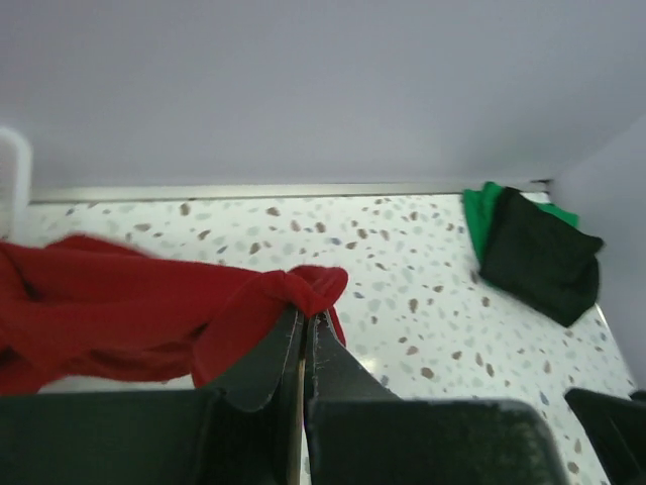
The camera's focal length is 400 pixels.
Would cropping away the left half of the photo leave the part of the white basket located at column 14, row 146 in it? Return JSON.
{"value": "no"}
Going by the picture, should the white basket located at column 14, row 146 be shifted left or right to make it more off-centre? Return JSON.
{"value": "left"}
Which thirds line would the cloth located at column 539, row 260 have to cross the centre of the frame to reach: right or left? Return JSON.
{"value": "left"}
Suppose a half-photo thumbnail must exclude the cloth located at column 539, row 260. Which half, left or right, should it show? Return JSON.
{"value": "left"}
